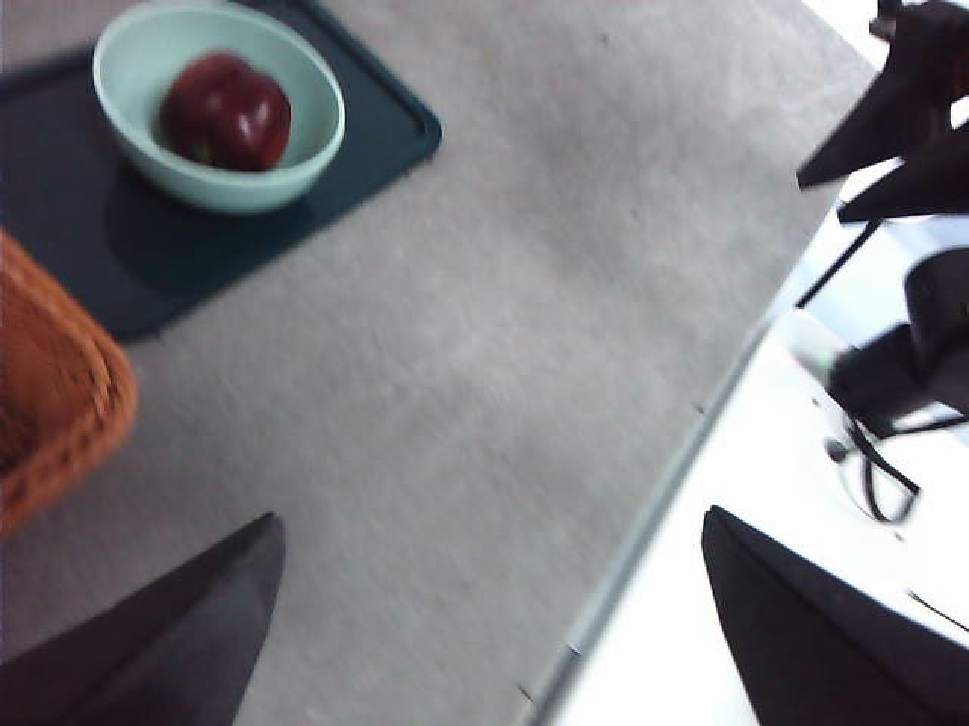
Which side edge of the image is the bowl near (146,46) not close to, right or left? right
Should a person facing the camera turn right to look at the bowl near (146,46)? yes
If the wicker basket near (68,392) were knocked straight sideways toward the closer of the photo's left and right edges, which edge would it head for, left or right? left
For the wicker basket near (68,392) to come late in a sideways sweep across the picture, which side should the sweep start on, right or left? right
